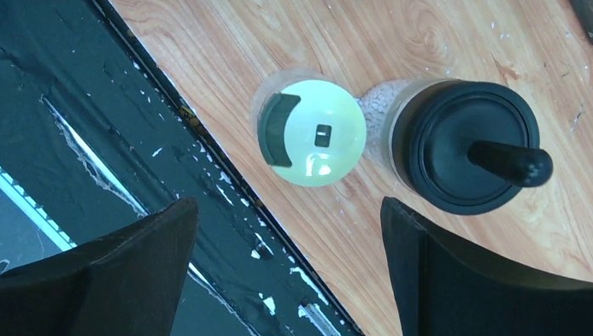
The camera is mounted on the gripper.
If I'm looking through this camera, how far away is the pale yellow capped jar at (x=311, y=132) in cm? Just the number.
15.6

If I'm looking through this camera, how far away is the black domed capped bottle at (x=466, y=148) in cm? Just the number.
16.0

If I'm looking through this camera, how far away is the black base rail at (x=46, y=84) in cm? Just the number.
24.2

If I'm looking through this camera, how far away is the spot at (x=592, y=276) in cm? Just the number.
31.0

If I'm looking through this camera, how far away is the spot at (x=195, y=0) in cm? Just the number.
23.9

